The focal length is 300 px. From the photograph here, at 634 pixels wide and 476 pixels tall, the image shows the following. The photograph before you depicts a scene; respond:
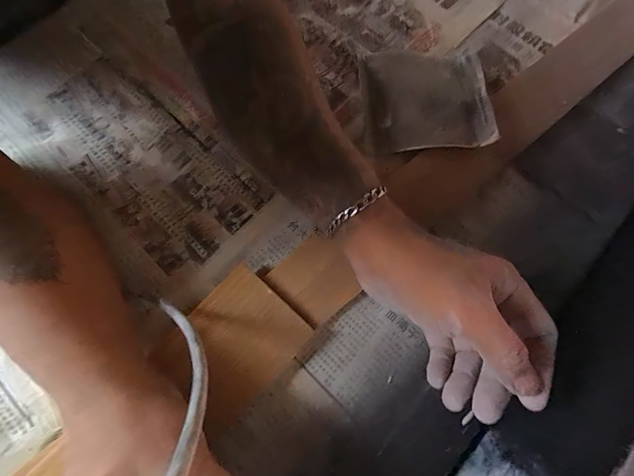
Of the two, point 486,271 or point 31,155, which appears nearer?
point 486,271

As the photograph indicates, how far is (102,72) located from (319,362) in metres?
0.350

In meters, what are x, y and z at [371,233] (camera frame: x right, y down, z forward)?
(0.035, -0.003, 0.196)

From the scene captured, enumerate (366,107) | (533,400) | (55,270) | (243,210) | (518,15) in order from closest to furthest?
(533,400)
(55,270)
(243,210)
(366,107)
(518,15)

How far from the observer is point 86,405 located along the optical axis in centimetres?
16.3

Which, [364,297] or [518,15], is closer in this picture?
[364,297]

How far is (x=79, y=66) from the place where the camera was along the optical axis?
30.7 centimetres

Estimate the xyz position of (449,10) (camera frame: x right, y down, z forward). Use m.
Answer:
(0.150, -0.256, 0.344)

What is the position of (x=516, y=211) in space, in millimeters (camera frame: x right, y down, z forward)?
(183, -24, 279)

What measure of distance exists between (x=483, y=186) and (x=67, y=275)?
341 mm

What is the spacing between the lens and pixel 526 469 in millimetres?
185

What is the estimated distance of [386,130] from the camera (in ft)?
0.973

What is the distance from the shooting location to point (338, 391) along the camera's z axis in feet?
0.764

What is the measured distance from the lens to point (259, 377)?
0.745ft

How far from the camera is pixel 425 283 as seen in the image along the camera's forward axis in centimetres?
17.3

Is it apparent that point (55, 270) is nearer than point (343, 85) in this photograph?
Yes

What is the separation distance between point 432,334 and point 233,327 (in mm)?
145

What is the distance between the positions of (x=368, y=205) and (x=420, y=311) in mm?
73

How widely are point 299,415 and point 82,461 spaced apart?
13.2 cm

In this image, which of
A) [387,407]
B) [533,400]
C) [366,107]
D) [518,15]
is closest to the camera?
[533,400]

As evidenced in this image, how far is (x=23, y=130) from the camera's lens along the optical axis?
290 millimetres

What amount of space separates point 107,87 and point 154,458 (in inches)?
12.86

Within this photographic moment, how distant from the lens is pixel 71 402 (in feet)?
0.537
